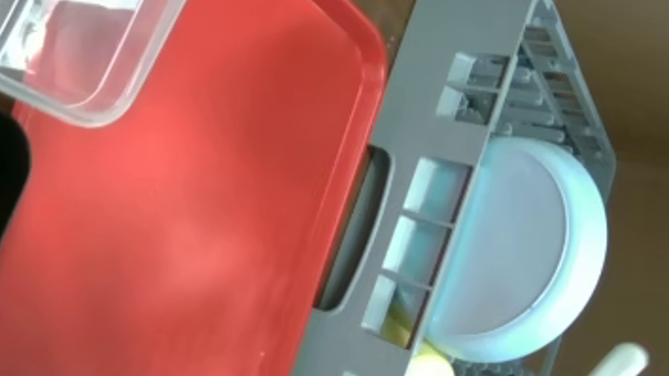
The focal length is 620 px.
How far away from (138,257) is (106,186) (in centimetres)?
5.4

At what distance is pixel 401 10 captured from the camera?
0.547m

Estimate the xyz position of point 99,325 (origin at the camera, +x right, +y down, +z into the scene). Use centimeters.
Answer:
(-13.9, 8.2, 34.6)

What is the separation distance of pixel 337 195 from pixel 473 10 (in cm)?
19.3

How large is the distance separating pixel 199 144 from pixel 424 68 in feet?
0.765

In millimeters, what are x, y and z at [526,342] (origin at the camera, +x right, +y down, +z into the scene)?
(131, 107, 443)

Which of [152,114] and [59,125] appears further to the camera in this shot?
[152,114]

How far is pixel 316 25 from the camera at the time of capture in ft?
1.489

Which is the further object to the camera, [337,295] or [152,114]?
[337,295]

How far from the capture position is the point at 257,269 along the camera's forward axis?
1.503ft

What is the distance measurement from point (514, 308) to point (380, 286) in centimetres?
10.9

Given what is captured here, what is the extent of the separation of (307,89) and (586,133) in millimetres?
477

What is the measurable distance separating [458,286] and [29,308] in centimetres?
30.8

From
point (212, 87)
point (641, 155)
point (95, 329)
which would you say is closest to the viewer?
point (95, 329)

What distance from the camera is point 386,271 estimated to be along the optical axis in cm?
50.7

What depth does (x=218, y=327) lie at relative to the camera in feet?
1.430

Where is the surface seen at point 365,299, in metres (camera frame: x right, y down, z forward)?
(0.024, 0.091, 0.507)

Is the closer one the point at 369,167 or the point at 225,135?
the point at 225,135

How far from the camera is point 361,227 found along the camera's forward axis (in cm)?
52.5

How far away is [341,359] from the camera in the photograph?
501 millimetres

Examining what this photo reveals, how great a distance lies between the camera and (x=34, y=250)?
0.993 feet

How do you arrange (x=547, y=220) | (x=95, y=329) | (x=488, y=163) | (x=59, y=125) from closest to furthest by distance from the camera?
(x=59, y=125)
(x=95, y=329)
(x=547, y=220)
(x=488, y=163)

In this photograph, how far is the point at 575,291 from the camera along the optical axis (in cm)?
42.9
